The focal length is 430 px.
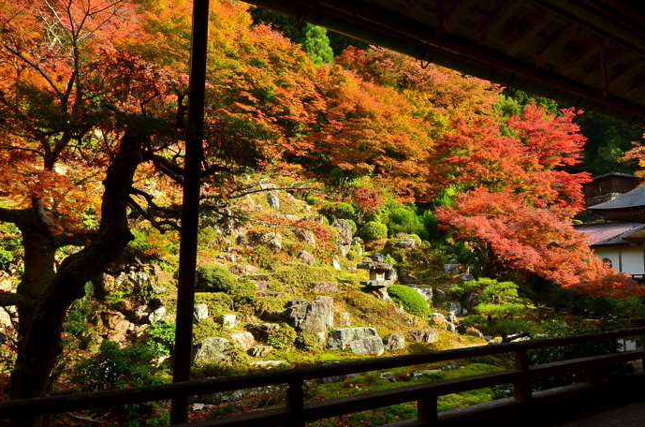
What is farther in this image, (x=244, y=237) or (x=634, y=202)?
(x=634, y=202)

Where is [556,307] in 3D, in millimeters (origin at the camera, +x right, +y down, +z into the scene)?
(7386, 2964, 12399)

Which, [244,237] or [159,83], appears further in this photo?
[244,237]

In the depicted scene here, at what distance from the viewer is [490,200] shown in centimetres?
1209

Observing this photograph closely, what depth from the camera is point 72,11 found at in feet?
21.9

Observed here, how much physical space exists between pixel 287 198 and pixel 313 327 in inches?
247

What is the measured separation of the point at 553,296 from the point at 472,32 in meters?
12.0

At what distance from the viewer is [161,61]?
7940 millimetres

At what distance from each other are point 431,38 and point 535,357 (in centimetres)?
485

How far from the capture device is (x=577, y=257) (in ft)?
36.5

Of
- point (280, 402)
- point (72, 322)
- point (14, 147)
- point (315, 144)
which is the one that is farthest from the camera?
point (315, 144)

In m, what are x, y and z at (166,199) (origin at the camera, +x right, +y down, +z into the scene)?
(-2.86, -0.24, 8.50)

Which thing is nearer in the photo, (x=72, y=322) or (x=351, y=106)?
(x=72, y=322)

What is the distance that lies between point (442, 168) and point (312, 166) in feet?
15.7

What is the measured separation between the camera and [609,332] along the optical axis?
4.00 m

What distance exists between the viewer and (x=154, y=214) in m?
4.82

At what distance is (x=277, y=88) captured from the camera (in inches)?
433

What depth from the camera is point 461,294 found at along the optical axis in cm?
1239

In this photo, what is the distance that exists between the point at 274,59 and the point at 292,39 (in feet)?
20.7

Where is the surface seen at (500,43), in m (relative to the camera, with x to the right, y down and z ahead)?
(1.44, -1.37, 3.30)

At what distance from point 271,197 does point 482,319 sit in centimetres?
746

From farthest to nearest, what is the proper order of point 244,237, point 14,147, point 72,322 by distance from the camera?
point 244,237 → point 72,322 → point 14,147

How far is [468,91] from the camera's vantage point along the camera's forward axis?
1535 cm
